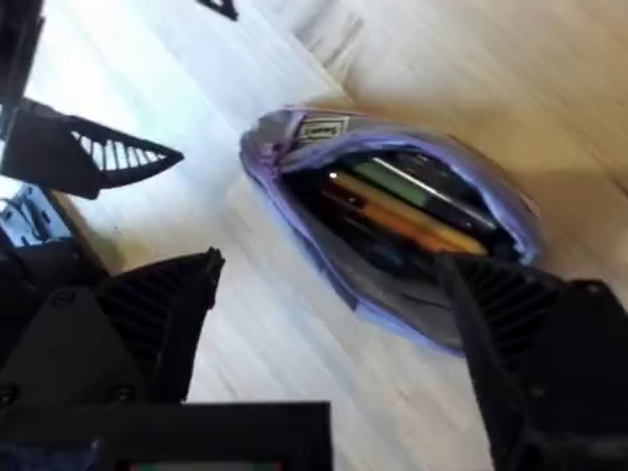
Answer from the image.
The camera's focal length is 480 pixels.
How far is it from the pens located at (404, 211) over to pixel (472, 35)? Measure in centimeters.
13.3

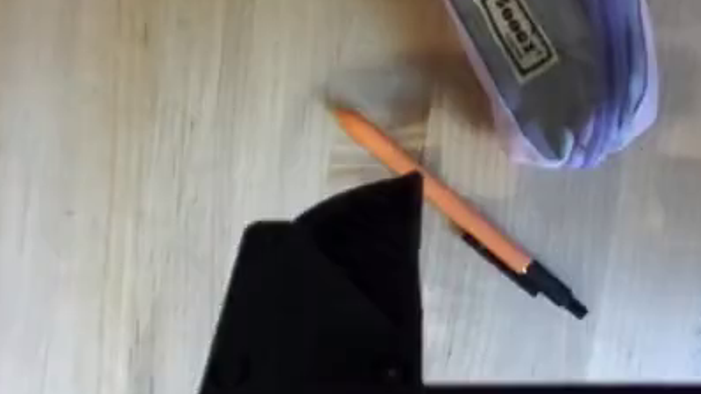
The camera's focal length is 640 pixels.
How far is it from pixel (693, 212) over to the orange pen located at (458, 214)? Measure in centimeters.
10.7

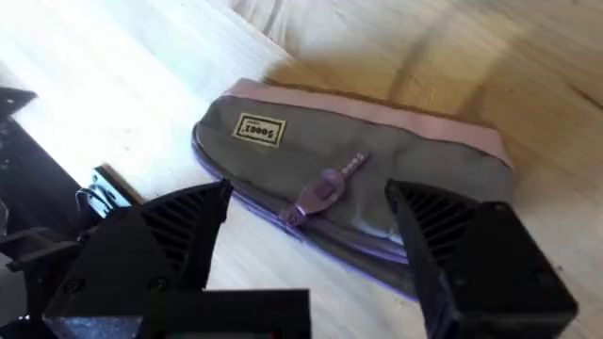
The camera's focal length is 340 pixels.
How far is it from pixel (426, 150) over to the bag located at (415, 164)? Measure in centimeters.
1.1

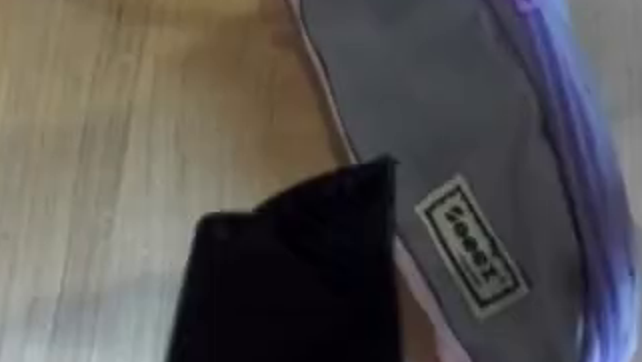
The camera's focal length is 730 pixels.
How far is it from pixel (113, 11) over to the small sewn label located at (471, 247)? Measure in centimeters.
17.0

